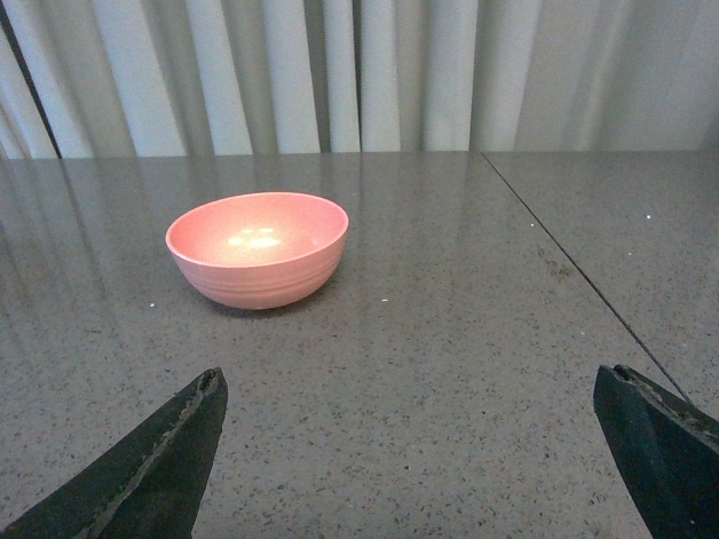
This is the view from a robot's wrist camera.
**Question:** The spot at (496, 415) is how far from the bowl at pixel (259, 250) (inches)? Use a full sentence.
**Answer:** The Euclidean distance from the bowl at pixel (259, 250) to the spot at (496, 415) measures 9.9 inches.

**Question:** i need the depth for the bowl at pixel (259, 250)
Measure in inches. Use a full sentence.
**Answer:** The scene depth at the bowl at pixel (259, 250) is 16.1 inches.

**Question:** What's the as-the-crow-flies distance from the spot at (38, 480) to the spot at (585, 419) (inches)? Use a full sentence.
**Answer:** Between the spot at (38, 480) and the spot at (585, 419), the distance is 11.0 inches.

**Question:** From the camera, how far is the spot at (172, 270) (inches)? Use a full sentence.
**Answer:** From the viewpoint of this photo, the spot at (172, 270) is 15.7 inches away.

